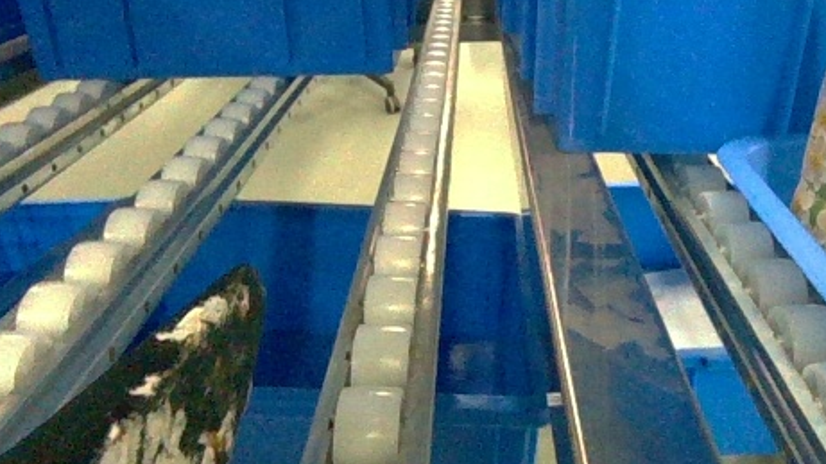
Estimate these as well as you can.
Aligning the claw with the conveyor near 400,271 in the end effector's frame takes 5.8 cm to the left and 16.4 cm down.
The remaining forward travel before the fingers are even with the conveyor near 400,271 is 18.5 cm.
